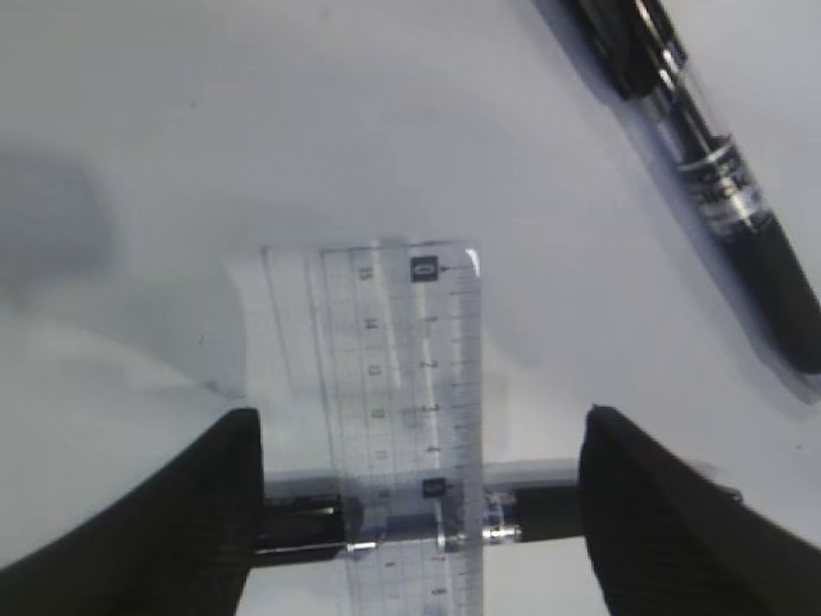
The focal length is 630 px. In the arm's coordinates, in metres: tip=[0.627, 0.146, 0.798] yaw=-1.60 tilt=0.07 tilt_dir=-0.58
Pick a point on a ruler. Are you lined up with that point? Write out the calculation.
Ruler: at (404, 386)
Where the gripper would land: (418, 396)
Offset right in the picture ≈ -0.003 m
Offset up in the picture ≈ 0.003 m
Picture right, in the arm's axes = (cos(yaw), sin(yaw)) = (cos(-1.60), sin(-1.60)) = (-0.029, -1.000)
Picture up, in the arm's axes = (-sin(yaw), cos(yaw)) = (1.000, -0.029)
Move = offset right * picture right + offset up * picture up = -0.003 * (-0.029, -1.000) + 0.003 * (1.000, -0.029) = (0.003, 0.003) m
New position = tip + move = (0.627, 0.146) + (0.003, 0.003) = (0.630, 0.149) m
Length of the move = sqrt(0.003^2 + 0.003^2) = 0.004 m
Lined up (within 0.02 m)? 0.004 < 0.02, so yes
